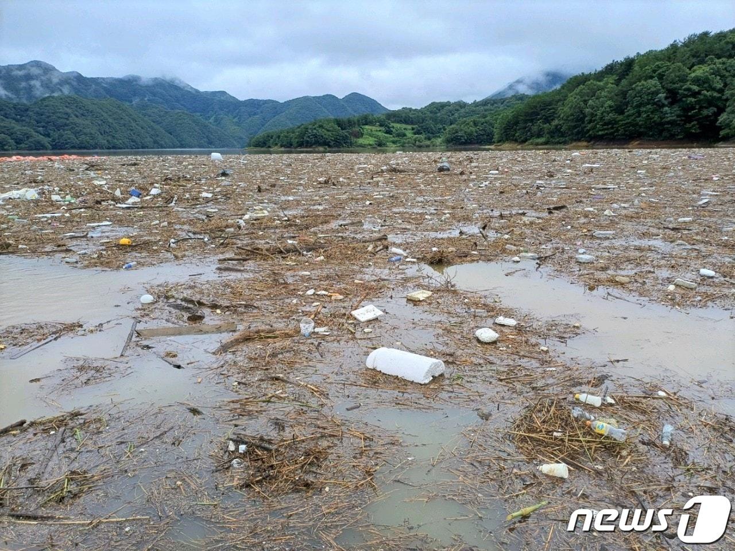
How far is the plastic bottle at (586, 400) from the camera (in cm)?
237.5
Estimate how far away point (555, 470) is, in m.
1.893
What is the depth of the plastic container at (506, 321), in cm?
336.2
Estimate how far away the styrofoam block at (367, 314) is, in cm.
352.3
